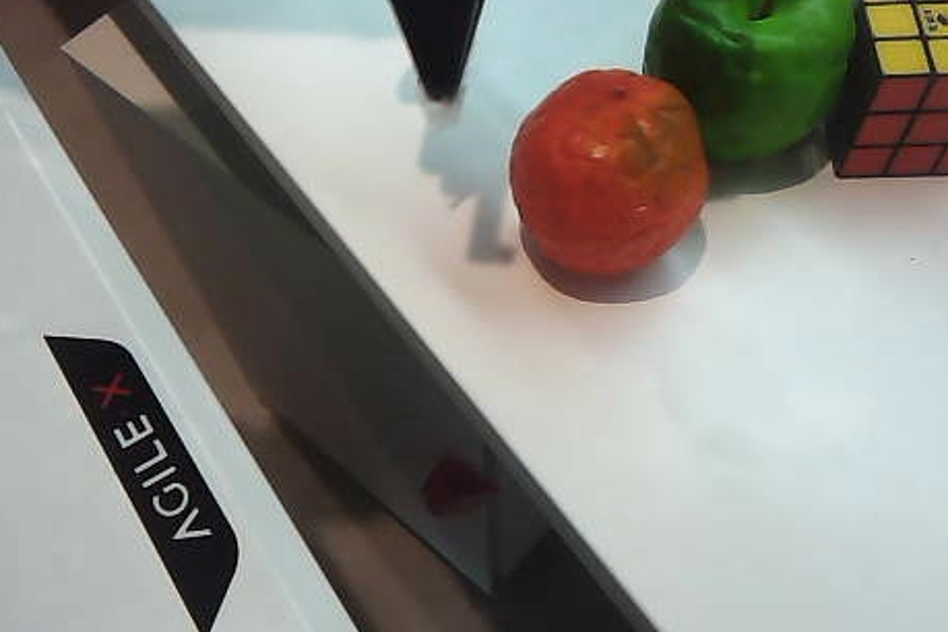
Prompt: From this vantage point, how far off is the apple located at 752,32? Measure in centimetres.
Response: approximately 34.6 centimetres

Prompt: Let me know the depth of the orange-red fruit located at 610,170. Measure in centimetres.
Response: approximately 32.7 centimetres

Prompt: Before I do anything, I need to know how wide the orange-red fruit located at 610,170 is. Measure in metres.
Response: approximately 0.071 metres

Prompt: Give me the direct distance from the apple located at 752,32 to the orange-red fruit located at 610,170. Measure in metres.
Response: approximately 0.080 metres

